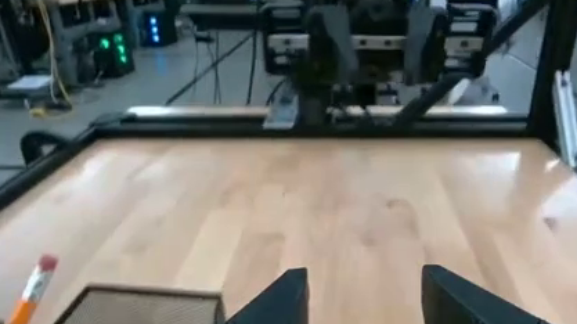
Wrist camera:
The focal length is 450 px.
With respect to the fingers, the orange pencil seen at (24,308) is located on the left.
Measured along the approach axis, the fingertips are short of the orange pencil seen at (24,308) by 6.7 cm.
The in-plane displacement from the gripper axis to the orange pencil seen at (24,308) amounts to 13.8 cm to the left and 5.3 cm down.
